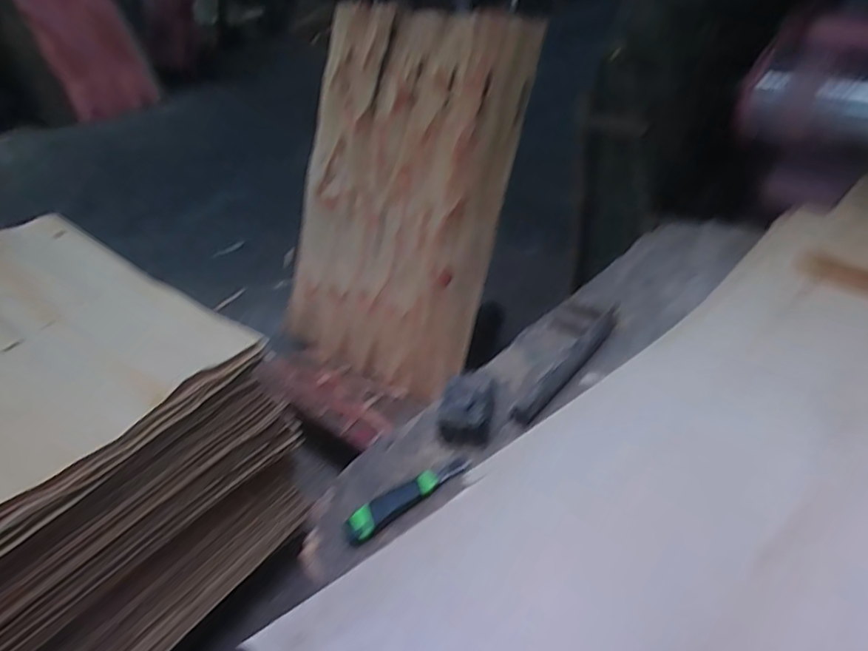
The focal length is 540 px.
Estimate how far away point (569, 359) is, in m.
0.92
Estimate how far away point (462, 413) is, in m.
0.82
